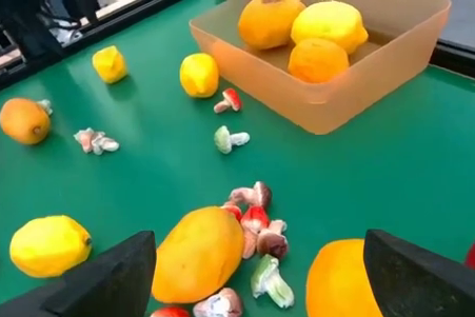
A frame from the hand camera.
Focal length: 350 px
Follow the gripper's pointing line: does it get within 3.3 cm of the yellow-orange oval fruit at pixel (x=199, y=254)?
No.
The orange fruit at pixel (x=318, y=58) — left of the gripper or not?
No.
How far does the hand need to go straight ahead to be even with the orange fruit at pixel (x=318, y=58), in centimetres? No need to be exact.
28 cm.
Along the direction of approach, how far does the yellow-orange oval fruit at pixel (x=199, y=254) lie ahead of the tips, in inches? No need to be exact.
4 in.
